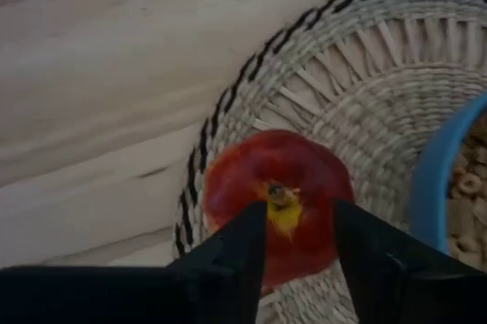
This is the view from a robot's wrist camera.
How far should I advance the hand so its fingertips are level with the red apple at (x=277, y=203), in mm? To be level with the red apple at (x=277, y=203), the gripper must still advance 6 mm.
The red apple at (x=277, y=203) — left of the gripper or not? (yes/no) yes
